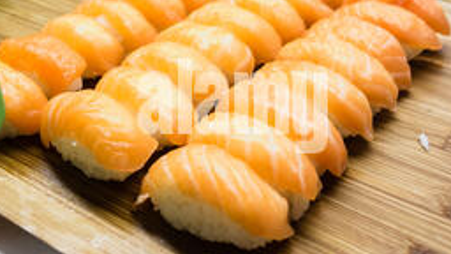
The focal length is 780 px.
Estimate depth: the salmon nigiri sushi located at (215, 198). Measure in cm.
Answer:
Around 27.8 cm.
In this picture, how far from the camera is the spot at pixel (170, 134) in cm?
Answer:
Estimated at 31.8 cm.
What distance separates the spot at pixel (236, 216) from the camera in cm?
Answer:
Its depth is about 27.7 cm.
